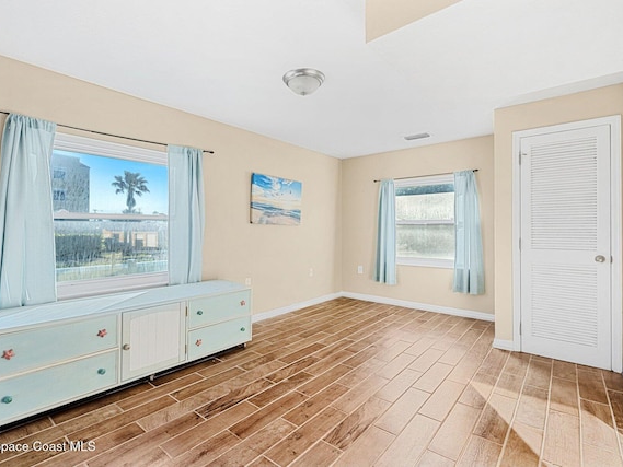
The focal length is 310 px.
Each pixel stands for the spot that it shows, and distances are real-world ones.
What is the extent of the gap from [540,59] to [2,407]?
3.65 meters

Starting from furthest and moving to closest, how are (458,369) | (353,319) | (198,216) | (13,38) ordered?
1. (353,319)
2. (198,216)
3. (458,369)
4. (13,38)

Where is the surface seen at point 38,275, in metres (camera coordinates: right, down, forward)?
(-2.10, 0.32, 2.33)

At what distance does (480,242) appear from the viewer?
4.32m

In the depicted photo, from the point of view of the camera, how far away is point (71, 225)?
260 centimetres

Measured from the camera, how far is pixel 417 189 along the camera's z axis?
5.04m

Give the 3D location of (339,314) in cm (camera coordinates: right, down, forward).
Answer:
(40, 117, 457)

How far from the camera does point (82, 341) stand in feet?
6.88

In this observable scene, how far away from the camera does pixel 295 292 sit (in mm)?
4763

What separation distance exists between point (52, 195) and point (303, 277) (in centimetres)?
333

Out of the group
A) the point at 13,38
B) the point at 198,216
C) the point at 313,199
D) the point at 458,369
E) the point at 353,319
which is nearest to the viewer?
the point at 13,38

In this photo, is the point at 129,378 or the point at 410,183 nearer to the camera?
the point at 129,378

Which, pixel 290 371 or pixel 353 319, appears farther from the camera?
pixel 353 319

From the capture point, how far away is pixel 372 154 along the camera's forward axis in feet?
17.7

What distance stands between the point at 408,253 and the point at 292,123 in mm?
2772

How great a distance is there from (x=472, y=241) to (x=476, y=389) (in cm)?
235

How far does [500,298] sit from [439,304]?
4.75ft

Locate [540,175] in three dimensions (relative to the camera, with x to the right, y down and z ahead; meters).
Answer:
(2.20, -0.56, 3.13)

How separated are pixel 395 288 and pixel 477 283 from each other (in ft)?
4.01

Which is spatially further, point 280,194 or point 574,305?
point 280,194

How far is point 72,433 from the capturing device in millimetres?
1830

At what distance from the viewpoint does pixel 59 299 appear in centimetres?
247

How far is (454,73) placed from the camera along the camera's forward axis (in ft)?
6.31
